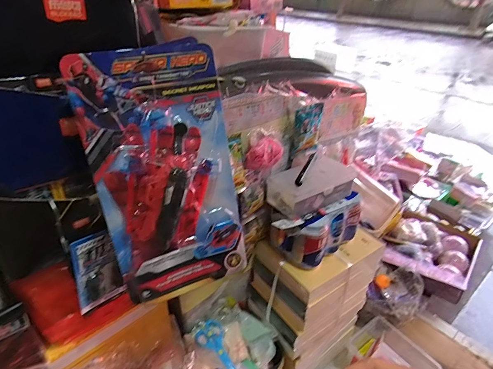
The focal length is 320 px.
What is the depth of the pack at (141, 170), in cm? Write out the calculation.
Edges: (133, 49), (200, 281)
Actual span ≈ 29.6 cm
Span in pixels = √((200 - 133)² + (281 - 49)²) = 241 px
Distance = focal length · actual span / span in pixels = 320 · 29.6 / 241 = 39.3 cm
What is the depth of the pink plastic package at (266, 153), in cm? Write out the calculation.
Edges: (246, 153), (283, 153)
Actual span ≈ 6.9 cm
Span in pixels = 283 - 246 = 37 px
Distance = focal length · actual span / span in pixels = 320 · 6.9 / 37 = 59.7 cm
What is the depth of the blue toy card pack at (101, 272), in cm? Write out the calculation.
Edges: (82, 238), (103, 302)
Actual span ≈ 9.5 cm
Span in pixels = √((103 - 82)² + (302 - 238)²) = 67 px
Distance = focal length · actual span / span in pixels = 320 · 9.5 / 67 = 45.4 cm
